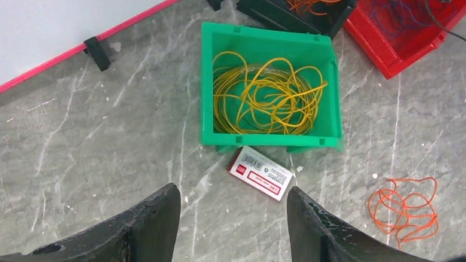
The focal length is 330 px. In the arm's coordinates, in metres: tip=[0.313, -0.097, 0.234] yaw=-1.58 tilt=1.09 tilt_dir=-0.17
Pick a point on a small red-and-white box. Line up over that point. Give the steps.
Small red-and-white box: pixel (252, 168)
Going straight down, the gripper lands at: (182, 199)
Error right in the image ≈ 0.077 m
Error up in the image ≈ 0.037 m
Image right, in the arm's axes = (cos(yaw), sin(yaw)) = (cos(-1.58), sin(-1.58)) = (-0.009, -1.000)
Image up, in the arm's axes = (-sin(yaw), cos(yaw)) = (1.000, -0.009)
Move = error right × image right + error up × image up = 0.077 × (-0.009, -1.000) + 0.037 × (1.000, -0.009) = (0.036, -0.077) m
Goal = tip + move = (0.313, -0.097) + (0.036, -0.077) = (0.349, -0.174) m
Distance to move = √(0.036² + (-0.077)²) = 0.085 m
Lined up already (within 0.02 m)? 0.085 ≥ 0.02, so no
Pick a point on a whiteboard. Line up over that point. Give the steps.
Whiteboard: pixel (15, 17)
Going straight down, the gripper lands at: (182, 199)
Error right in the image ≈ -0.163 m
Error up in the image ≈ 0.159 m
Image right, in the arm's axes = (cos(yaw), sin(yaw)) = (cos(-1.58), sin(-1.58)) = (-0.009, -1.000)
Image up, in the arm's axes = (-sin(yaw), cos(yaw)) = (1.000, -0.009)
Move = error right × image right + error up × image up = -0.163 × (-0.009, -1.000) + 0.159 × (1.000, -0.009) = (0.160, 0.162) m
Goal = tip + move = (0.313, -0.097) + (0.160, 0.162) = (0.473, 0.065) m
Distance to move = √(0.160² + 0.162²) = 0.228 m
Lined up already (within 0.02 m)? 0.228 ≥ 0.02, so no
